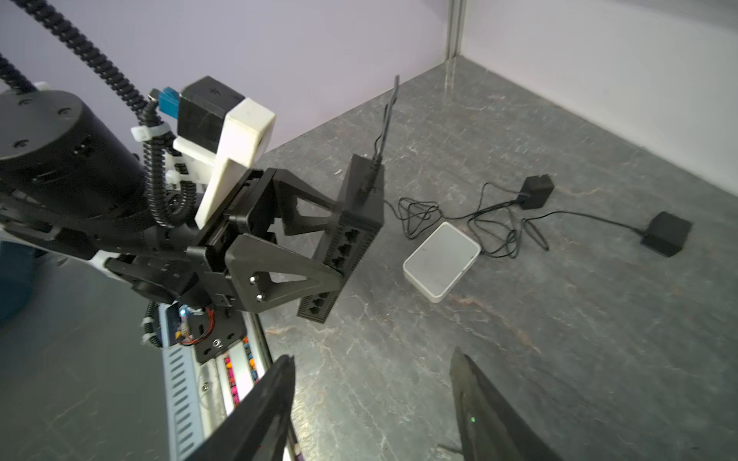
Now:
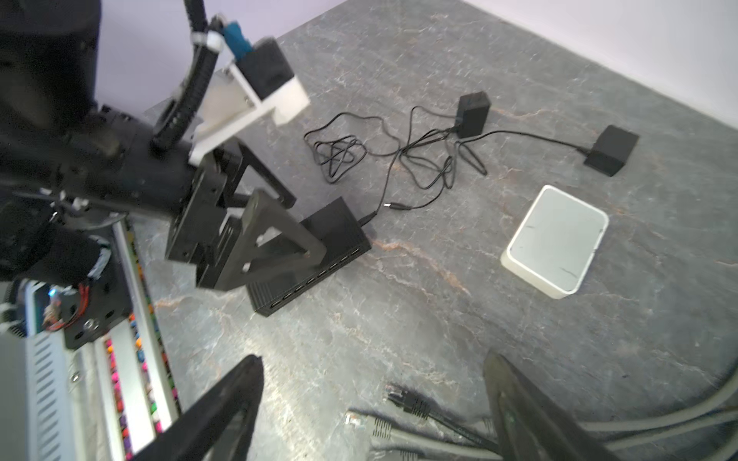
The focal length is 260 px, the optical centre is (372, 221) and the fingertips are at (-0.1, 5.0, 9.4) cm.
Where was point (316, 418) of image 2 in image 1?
[409, 449]
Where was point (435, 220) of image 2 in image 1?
[504, 282]
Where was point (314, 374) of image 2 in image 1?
[405, 409]
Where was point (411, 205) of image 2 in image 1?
[482, 266]
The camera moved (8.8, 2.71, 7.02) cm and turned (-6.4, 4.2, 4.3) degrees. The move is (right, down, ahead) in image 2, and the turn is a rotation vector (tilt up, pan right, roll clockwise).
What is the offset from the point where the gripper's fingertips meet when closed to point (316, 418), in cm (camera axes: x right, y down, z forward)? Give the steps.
Same point in image 1: (409, 449)
Lens distortion: small
With the camera's turn undone = (409, 449) rotated by (6.4, -4.2, -4.3) degrees = (402, 398)
Shift in x = 402 - 316 = 86 px
Pixels from centre = 402 - 372 = 30 px
Depth = (focal length * move right - pixels from centre * move ahead) / shift = (260 * 8.8 - 30 * 7.02) / 86 = (2288 - 210.6) / 86 = 2077.4 / 86 = 24.2 cm
Right of the camera ≈ -5.2 cm
Down from the camera ≈ 17.3 cm
From the fingertips = (right, down, depth) - fingertips = (-5.2, 17.3, 24.2) - (-0.1, 5.0, 9.4) = (-5.1, 12.3, 14.8) cm
Between the fingers? no
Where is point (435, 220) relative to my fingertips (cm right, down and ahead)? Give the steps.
Same point in image 1: (504, 282)
Lens distortion: small
With the camera's turn undone = (504, 282) rotated by (6.4, -4.2, -4.3) degrees = (482, 242)
Shift in x = 482 - 435 = 47 px
Pixels from centre = 482 - 372 = 110 px
Depth = (focal length * move right - pixels from centre * move ahead) / shift = (260 * 8.8 - 110 * 7.02) / 47 = (2288 - 772.2) / 47 = 1515.8 / 47 = 32.3 cm
Right of the camera = (x - centre x) * depth / focal length = (435 - 372) * 32.3 / 260 = 7.8 cm
Down from the camera = (y - centre y) * depth / focal length = (220 - 221) * 32.3 / 260 = -0.1 cm
From the fingertips = (right, down, depth) - fingertips = (7.8, -0.1, 32.3) - (-0.1, 5.0, 9.4) = (7.9, -5.1, 22.9) cm
Between the fingers? no
